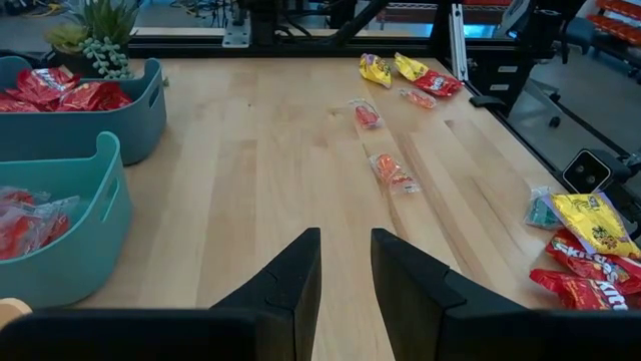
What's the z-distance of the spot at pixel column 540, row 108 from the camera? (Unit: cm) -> 235.6 cm, roughly.
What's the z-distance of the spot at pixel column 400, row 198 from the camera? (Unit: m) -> Roughly 0.366 m.
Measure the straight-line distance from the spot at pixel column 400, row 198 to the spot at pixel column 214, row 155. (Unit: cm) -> About 23.1 cm.
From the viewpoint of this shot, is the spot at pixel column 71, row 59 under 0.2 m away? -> no
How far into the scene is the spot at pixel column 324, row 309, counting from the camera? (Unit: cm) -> Roughly 26.3 cm.
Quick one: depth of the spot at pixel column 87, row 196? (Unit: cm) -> Looks like 31.8 cm.
